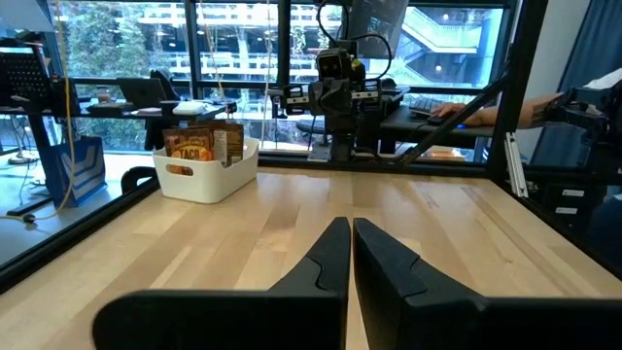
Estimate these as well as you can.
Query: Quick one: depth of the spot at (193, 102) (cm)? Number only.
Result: 220.6
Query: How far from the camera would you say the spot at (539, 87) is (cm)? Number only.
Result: 269.6
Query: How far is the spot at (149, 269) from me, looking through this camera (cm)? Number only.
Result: 38.3
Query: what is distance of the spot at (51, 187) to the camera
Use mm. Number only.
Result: 2463
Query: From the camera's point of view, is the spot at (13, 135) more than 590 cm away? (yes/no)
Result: No.
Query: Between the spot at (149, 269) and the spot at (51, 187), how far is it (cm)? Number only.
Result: 280.3
